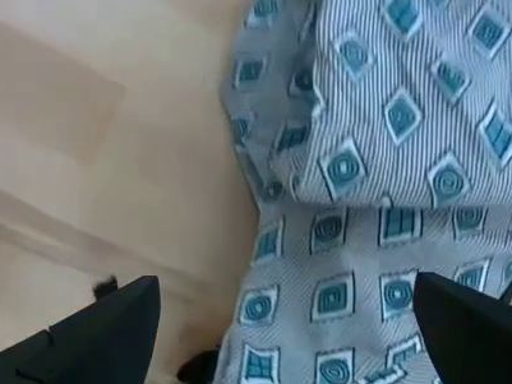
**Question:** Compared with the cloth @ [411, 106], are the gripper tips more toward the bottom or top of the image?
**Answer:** Bottom.

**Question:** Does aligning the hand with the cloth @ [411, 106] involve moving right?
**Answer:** Yes.

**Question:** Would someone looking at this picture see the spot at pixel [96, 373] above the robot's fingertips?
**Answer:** No.

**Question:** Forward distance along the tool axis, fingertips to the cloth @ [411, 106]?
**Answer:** About 2.9 inches.

